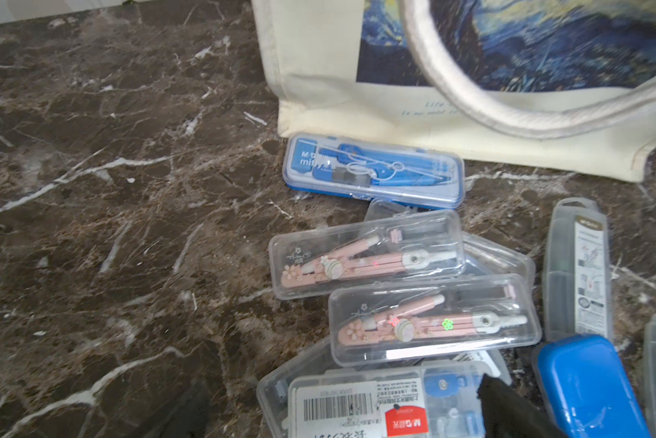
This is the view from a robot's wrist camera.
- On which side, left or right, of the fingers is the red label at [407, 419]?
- Right.
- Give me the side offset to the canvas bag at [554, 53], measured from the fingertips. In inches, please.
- 6 inches right.
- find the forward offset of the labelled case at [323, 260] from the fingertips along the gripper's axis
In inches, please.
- 4 inches.
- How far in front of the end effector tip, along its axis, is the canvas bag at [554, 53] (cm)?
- 16 centimeters.
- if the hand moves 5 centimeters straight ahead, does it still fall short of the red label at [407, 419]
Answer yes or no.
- No.
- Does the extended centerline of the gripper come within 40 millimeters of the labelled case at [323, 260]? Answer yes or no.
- Yes.
